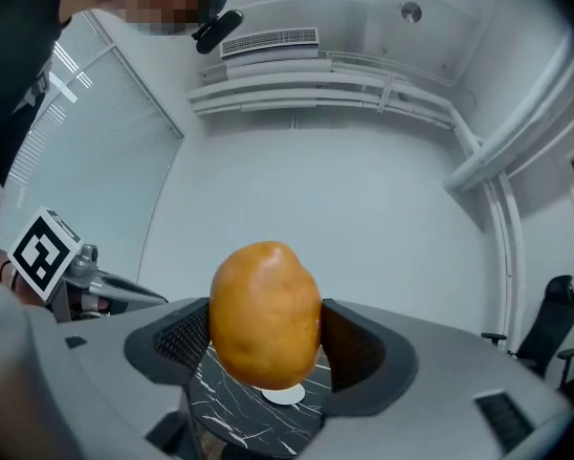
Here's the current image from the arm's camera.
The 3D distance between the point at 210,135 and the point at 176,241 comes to 4.4 ft.
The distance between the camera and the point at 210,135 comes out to 5.4 ft.
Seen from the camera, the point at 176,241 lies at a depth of 4.1 ft.
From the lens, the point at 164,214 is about 4.0 ft away.
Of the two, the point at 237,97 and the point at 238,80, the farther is the point at 237,97.
